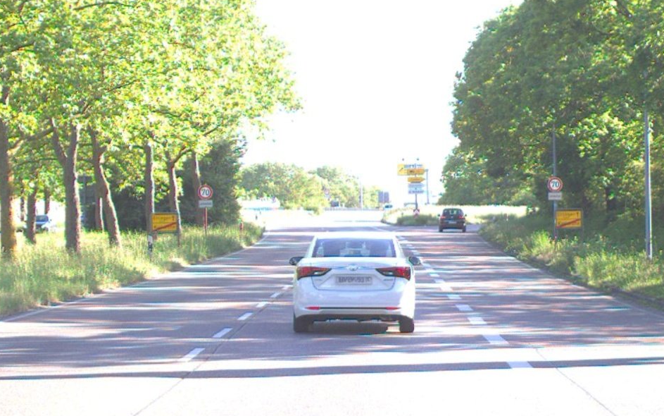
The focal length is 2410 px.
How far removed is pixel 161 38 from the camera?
65010 millimetres

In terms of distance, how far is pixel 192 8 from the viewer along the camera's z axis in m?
65.3

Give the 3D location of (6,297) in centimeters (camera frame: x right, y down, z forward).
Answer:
(-537, 148, 4003)

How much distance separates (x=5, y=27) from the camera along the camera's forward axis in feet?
168

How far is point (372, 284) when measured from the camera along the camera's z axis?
33789 mm

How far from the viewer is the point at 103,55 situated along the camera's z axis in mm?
61248

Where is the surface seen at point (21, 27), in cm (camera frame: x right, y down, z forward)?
(-664, -383, 5183)

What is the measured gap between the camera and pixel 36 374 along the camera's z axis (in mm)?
25388

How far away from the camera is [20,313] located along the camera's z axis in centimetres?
4025

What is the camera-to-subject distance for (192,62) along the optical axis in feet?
221

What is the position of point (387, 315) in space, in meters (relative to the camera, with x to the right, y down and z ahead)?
(0.78, 1.50, 33.78)

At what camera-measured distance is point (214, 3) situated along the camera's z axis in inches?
2562
